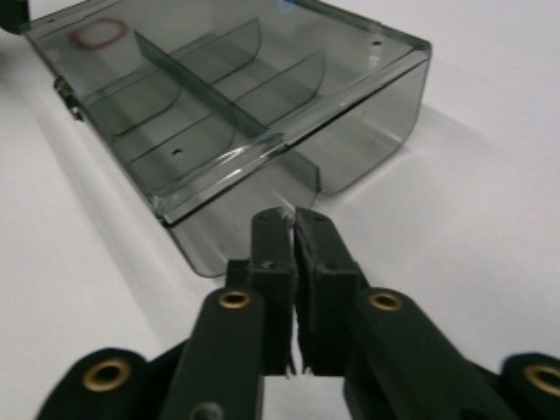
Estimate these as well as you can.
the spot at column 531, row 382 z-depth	5.5 centimeters
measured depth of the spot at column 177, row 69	21.7 centimeters
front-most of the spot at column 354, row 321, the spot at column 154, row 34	The spot at column 354, row 321
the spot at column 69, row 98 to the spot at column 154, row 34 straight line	11.8 centimeters
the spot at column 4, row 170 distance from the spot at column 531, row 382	26.1 centimeters
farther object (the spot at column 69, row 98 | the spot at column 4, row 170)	The spot at column 4, row 170
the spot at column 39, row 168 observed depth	21.1 centimeters
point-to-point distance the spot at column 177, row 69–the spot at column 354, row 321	19.5 centimeters
